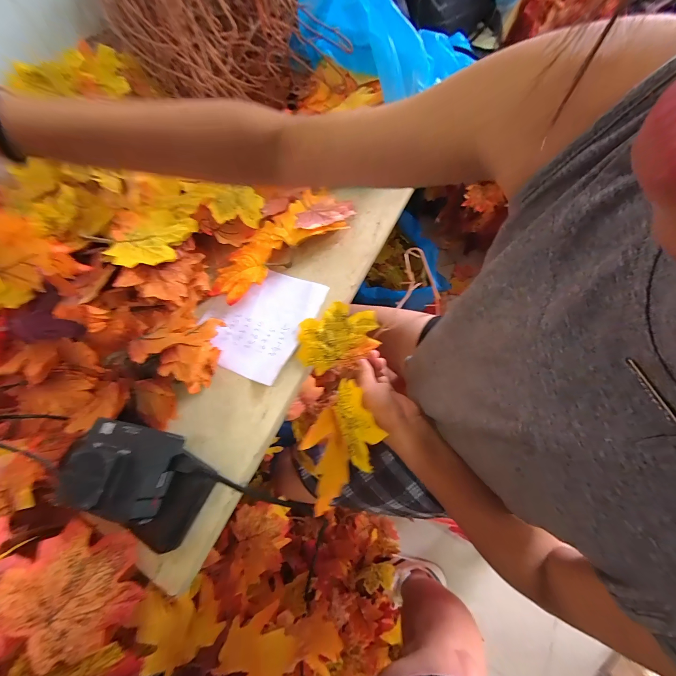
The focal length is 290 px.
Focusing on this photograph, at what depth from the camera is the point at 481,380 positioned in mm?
204

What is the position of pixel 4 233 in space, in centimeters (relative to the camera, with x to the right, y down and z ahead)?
(-34.3, -10.7, 30.0)

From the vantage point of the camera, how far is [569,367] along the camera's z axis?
0.464 feet

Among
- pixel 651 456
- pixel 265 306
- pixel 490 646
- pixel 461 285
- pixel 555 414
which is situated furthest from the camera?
pixel 461 285

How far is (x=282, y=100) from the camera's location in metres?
0.477

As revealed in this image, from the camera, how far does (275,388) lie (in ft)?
1.040

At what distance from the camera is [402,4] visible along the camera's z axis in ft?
1.359

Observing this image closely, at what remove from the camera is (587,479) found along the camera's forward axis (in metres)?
0.137

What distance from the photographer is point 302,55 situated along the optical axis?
474mm

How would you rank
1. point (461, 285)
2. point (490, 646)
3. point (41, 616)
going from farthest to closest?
point (461, 285) > point (490, 646) > point (41, 616)

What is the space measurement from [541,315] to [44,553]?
1.254ft

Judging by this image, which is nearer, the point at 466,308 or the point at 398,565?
the point at 466,308

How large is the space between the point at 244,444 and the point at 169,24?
0.566 meters

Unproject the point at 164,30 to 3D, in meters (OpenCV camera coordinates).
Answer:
(-0.240, -0.427, 0.405)

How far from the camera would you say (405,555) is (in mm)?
825

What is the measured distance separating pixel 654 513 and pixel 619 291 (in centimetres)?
9.1

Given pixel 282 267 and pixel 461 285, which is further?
pixel 461 285

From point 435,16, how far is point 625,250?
22.38 inches

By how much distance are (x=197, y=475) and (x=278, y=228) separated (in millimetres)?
303

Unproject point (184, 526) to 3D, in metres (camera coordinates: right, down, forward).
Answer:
(-0.138, 0.170, 0.262)

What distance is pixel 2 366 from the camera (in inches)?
12.41

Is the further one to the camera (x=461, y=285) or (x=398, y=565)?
(x=461, y=285)

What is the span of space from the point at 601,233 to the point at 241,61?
555 millimetres
